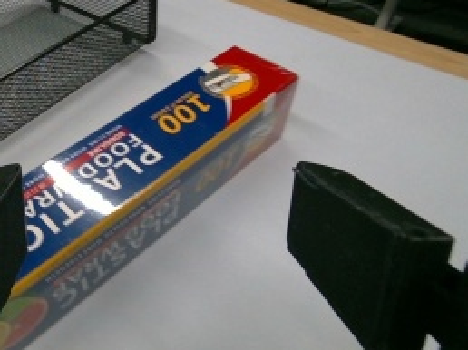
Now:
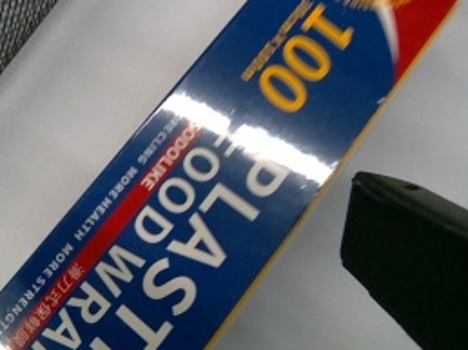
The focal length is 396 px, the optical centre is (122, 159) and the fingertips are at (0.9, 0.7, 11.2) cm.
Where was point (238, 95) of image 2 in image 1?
[146, 124]
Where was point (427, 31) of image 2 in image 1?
[246, 109]
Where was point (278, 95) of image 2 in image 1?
[166, 126]
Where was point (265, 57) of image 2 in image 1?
[164, 111]
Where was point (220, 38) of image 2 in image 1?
[143, 103]
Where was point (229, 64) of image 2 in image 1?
[145, 112]
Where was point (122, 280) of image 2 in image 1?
[65, 191]
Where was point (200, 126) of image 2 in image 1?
[123, 134]
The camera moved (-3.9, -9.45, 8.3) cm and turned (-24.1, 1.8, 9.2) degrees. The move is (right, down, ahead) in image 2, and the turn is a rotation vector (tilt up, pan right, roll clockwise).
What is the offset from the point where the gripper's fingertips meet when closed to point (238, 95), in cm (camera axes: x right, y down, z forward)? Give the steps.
Same point in image 1: (146, 124)
Lens distortion: small
Without the rotation = (146, 124) rotated by (24.1, -1.8, -9.2) degrees = (114, -64)
Disparity in y = -64 - 95 = -159 px
Pixels from centre = -64 - 159 = -223 px
Depth = (focal length * move down - pixels from centre * move ahead) / disparity = (396 * (-9.45) - (-223) * 8.3) / (-159) = (-3742.2 - (-1850.9)) / (-159) = -1891.3 / (-159) = 11.9 cm
Right of the camera = (x - centre x) * depth / focal length = (238 - 122) * 11.9 / 396 = 3.5 cm
Down from the camera = (y - centre y) * depth / focal length = (95 - 159) * 11.9 / 396 = -1.9 cm
Offset = (right, down, depth) - fingertips = (3.5, -1.9, 11.9) - (0.9, 0.7, 11.2) = (2.6, -2.6, 0.7) cm
Between the fingers? no
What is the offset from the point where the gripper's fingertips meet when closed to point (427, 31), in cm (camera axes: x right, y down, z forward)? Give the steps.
Same point in image 1: (246, 109)
Lens distortion: small
Without the rotation = (246, 109) rotated by (24.1, -1.8, -9.2) degrees = (226, -103)
Disparity in x = 226 - 427 = -201 px
Pixels from centre = 226 - 122 = 104 px
Depth = (focal length * move right - pixels from centre * move ahead) / disparity = (396 * (-3.9) - 104 * 8.3) / (-201) = (-1544.4 - 863.2) / (-201) = -2407.6 / (-201) = 12.0 cm
Right of the camera = (x - centre x) * depth / focal length = (427 - 122) * 12.0 / 396 = 9.2 cm
Down from the camera = (y - centre y) * depth / focal length = (31 - 159) * 12.0 / 396 = -3.9 cm
Offset = (right, down, depth) - fingertips = (9.2, -3.9, 12.0) - (0.9, 0.7, 11.2) = (8.3, -4.6, 0.8) cm
Between the fingers? no
